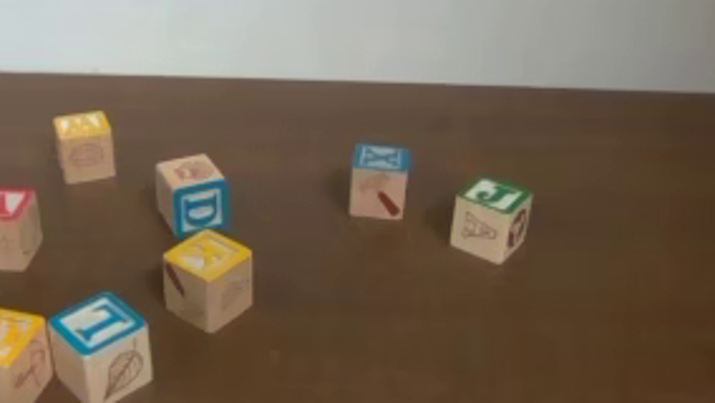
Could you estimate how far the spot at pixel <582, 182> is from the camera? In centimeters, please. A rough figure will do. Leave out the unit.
52
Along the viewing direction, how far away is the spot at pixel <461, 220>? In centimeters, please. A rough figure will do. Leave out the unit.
45
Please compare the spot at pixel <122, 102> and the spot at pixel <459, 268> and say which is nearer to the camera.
spot at pixel <459, 268>
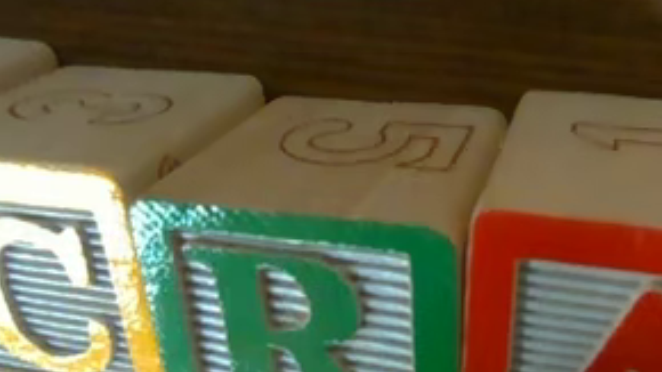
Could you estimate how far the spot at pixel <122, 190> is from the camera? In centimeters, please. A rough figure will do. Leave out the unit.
7
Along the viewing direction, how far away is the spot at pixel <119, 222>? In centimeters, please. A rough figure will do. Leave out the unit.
7
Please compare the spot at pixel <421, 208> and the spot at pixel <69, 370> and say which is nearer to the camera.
spot at pixel <421, 208>
